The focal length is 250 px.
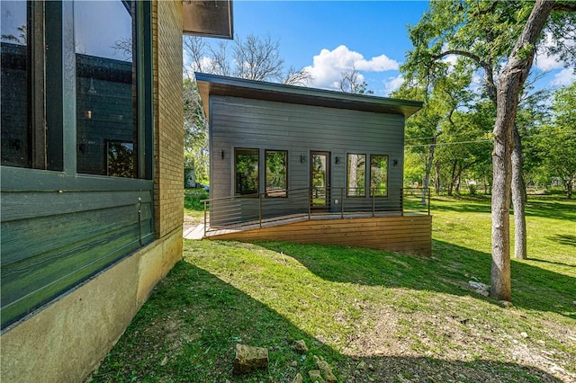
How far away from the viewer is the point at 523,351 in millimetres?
3281

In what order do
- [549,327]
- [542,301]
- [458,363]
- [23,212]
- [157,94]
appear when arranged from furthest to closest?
1. [542,301]
2. [549,327]
3. [157,94]
4. [458,363]
5. [23,212]

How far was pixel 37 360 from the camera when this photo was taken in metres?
1.34

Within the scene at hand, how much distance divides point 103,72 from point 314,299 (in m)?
3.77

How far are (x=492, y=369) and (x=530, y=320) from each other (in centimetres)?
270

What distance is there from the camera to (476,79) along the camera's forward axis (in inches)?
443

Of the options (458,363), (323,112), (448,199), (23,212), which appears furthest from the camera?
(448,199)

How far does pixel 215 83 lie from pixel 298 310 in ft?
20.0

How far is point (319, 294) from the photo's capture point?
3938 millimetres

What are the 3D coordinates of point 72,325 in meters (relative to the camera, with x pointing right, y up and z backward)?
(-1.42, -0.88, -1.65)

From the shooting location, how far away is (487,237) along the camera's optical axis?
1180 cm

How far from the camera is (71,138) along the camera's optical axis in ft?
5.76

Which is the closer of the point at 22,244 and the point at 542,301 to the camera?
the point at 22,244

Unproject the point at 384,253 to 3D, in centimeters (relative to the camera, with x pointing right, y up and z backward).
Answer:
(280, -181, -724)

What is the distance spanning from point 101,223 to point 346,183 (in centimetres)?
782

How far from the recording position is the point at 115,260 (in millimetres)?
2295

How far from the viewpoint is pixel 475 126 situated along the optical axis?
19.8m

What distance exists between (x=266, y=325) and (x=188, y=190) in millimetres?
21789

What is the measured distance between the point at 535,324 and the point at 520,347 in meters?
1.49

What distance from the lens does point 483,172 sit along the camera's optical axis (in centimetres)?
2953

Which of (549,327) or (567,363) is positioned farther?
(549,327)

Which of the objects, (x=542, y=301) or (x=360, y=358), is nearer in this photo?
(x=360, y=358)

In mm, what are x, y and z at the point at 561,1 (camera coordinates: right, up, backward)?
(6779, 4724, -6207)
